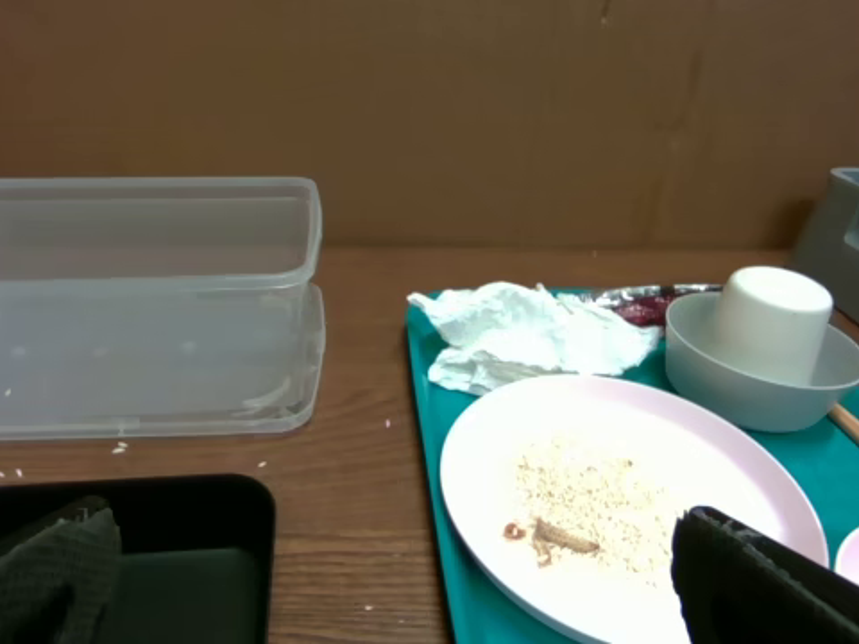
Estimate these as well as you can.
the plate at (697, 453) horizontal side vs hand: right
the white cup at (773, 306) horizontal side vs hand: right
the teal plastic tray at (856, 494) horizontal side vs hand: right
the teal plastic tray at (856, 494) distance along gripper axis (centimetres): 17.7
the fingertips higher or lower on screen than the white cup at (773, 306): lower
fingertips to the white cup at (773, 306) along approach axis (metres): 0.242
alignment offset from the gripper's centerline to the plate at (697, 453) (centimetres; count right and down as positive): (17.2, 14.2)
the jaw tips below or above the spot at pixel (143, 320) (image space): below
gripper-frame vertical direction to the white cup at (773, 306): down
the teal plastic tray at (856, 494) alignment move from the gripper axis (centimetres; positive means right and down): (25.6, 15.5)
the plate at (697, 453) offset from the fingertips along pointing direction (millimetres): 197
